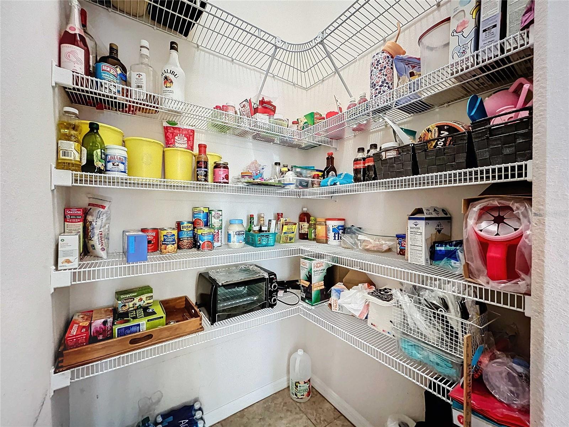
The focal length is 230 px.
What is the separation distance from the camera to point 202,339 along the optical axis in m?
1.06

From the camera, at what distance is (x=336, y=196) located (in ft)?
5.16

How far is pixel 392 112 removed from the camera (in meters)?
1.11

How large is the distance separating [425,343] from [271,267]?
987 millimetres

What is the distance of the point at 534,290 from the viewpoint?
50 centimetres

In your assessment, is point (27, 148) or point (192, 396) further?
point (192, 396)

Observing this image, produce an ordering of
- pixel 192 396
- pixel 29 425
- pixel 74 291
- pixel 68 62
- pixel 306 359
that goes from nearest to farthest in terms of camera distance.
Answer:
1. pixel 29 425
2. pixel 68 62
3. pixel 74 291
4. pixel 192 396
5. pixel 306 359

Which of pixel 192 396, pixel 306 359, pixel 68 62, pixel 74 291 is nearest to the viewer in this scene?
pixel 68 62

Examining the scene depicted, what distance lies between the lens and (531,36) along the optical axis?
595 millimetres

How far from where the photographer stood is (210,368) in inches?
54.5

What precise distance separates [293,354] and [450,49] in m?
1.95

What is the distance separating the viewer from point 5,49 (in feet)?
1.55

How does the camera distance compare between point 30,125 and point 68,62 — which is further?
point 68,62

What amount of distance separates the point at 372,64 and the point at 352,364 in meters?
1.69

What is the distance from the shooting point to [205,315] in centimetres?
122

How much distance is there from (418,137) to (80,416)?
2038 mm

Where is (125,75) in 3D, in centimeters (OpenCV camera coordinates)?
(-68, -59, 97)

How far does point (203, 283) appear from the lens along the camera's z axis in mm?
1260

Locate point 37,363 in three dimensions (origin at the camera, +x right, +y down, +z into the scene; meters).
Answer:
(-0.68, 0.41, 0.62)

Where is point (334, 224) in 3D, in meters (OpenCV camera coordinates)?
(0.31, 0.07, 1.42)

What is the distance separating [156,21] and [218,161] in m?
0.75

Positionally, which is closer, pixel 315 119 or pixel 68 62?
pixel 68 62

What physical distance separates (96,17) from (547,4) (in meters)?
1.60
